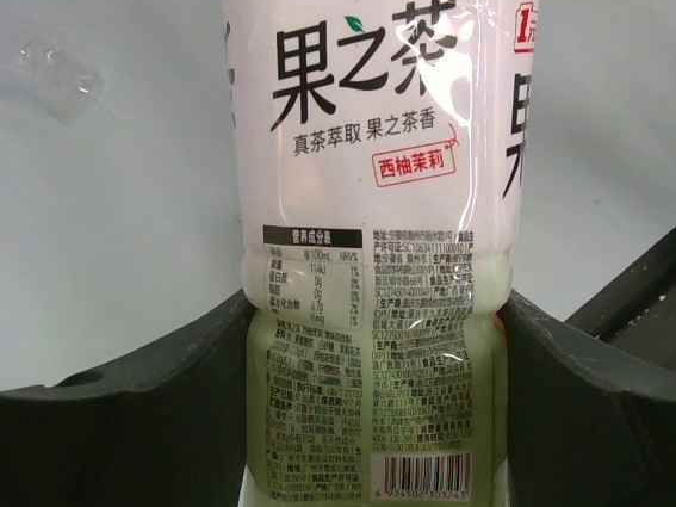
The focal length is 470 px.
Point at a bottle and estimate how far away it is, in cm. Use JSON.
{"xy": [379, 63], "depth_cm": 10.1}
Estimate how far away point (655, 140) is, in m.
0.385
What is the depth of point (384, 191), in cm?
10.5
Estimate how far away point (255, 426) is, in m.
0.114
